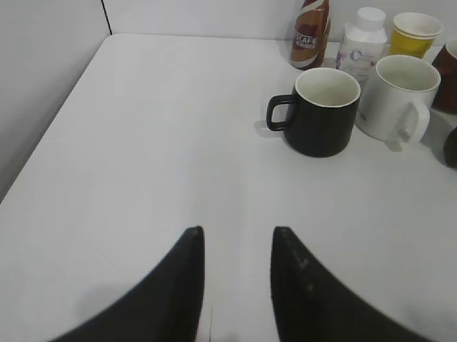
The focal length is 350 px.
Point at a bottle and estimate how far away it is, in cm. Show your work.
Pixel: (313, 21)
Opposite edges: (295, 31), (327, 36)
Size in pixels = √((327 - 295)² + (36 - 31)²) = 32 px
Physical size ≈ 5.1 cm
Distance = focal length × physical size / size in pixels = 350 × 5.1 / 32 = 55.8 cm
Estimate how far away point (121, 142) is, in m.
0.483
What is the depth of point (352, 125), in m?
0.434
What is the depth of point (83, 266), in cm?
35.9
